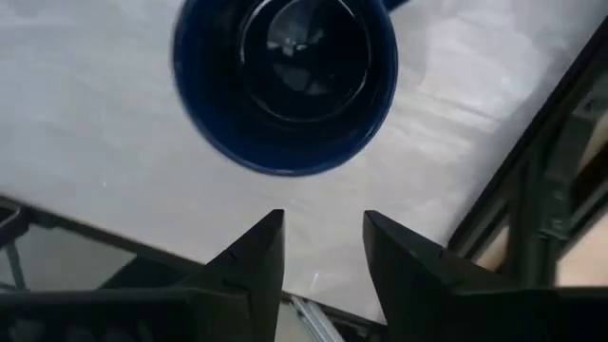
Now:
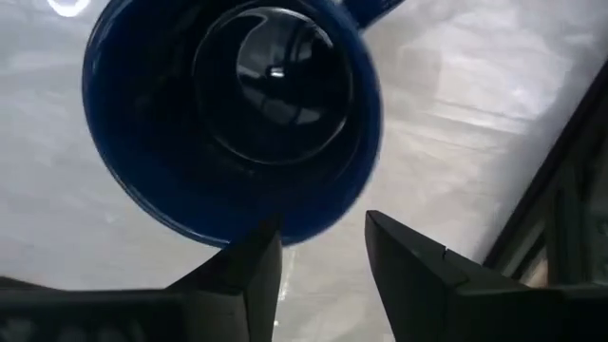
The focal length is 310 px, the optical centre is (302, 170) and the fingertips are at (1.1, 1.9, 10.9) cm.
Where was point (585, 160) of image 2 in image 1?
[550, 138]
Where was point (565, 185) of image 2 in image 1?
[531, 161]
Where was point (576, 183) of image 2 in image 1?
[539, 159]
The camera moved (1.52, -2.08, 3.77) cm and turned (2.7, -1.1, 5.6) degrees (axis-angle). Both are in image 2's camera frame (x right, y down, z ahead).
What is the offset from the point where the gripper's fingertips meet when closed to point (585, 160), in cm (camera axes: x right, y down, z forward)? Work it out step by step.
Match in image 1: (550, 138)
Lens distortion: small
Corrected for the turn = (550, 138) rotated by (-2.7, 1.1, -5.6) degrees = (555, 128)
Shift in y = 128 - 160 = -32 px
Pixels from centre = 128 - 170 = -42 px
Depth = (focal length * move down - pixels from centre * move ahead) / shift = (310 * (-2.08) - (-42) * 3.77) / (-32) = (-644.8 - (-158.34)) / (-32) = -486.46 / (-32) = 15.2 cm
Right of the camera: about 14.1 cm
Down from the camera: about -0.5 cm
Offset = (right, down, depth) - fingertips = (14.1, -0.5, 15.2) - (1.1, 1.9, 10.9) = (13.0, -2.4, 4.3) cm
Between the fingers? no
